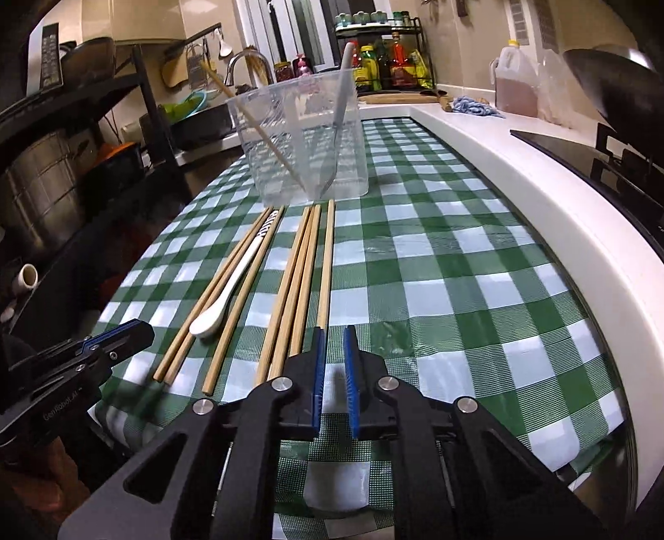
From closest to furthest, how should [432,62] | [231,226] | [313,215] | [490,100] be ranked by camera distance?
1. [313,215]
2. [231,226]
3. [490,100]
4. [432,62]

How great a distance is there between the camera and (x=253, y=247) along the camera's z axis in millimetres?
245

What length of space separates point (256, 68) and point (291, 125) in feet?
3.945

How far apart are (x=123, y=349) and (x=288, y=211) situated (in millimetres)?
233

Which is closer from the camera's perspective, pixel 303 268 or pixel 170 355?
pixel 170 355

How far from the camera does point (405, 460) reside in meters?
0.048

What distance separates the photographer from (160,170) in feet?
2.264

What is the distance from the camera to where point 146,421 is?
12.1cm

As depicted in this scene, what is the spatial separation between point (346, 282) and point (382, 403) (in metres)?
0.123

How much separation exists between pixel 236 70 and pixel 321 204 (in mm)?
1259

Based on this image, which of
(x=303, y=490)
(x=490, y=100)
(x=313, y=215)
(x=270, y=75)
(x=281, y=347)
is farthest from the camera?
(x=270, y=75)

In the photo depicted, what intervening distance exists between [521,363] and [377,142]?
1.568 ft

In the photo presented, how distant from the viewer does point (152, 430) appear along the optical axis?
0.115m

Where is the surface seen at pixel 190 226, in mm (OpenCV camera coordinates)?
(-209, -65, 336)

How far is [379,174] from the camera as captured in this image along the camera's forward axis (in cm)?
33.6

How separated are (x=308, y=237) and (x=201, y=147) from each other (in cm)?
73.9

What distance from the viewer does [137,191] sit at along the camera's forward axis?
60.8 centimetres

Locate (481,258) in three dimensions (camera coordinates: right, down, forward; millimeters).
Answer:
(122, -9, 183)

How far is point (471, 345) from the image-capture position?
132 mm

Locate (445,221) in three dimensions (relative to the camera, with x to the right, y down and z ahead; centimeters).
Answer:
(11.0, -4.8, 22.9)

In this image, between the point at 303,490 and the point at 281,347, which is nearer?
the point at 303,490

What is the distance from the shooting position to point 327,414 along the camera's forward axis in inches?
4.75

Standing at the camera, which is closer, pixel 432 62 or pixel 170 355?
pixel 170 355
